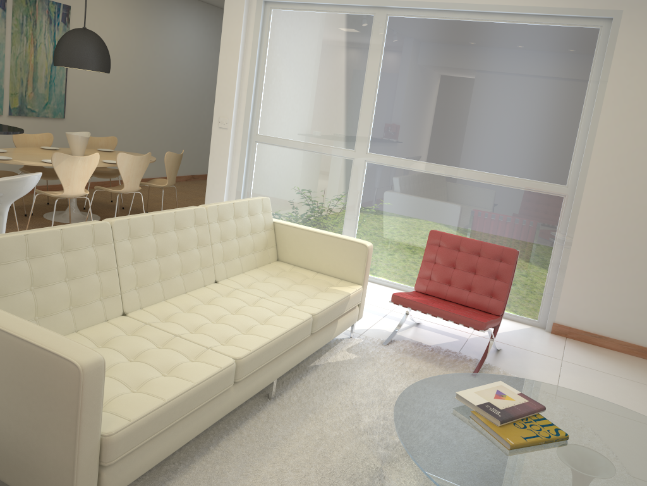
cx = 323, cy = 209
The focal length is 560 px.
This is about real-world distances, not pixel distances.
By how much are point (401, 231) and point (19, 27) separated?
17.6ft

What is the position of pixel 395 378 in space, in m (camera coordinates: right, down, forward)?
(0.47, 1.09, 3.60)

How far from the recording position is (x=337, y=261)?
409 cm

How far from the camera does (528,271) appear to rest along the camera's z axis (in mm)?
4972

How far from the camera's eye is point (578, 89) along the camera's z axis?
465 cm

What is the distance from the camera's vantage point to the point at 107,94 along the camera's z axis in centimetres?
837

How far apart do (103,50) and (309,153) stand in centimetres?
261

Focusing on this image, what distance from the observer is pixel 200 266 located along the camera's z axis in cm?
351

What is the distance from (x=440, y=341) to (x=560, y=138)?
2004 millimetres

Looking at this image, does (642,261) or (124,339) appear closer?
(124,339)

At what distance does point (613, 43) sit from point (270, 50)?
127 inches

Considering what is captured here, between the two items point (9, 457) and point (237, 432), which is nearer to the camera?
point (9, 457)

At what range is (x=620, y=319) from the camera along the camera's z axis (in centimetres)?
463

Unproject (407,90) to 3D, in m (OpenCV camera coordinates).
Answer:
(0.79, -1.13, 5.30)

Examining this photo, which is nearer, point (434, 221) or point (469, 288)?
point (469, 288)

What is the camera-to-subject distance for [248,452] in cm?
264

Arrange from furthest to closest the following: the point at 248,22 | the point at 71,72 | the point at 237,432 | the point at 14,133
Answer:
the point at 71,72 → the point at 248,22 → the point at 14,133 → the point at 237,432

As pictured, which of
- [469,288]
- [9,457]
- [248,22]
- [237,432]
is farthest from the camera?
[248,22]

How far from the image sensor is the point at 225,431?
2.78 meters

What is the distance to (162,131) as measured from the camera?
956cm

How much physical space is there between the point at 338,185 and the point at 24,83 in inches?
174

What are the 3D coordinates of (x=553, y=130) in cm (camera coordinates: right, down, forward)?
(196, -67, 477)

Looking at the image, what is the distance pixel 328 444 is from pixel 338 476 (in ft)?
0.79
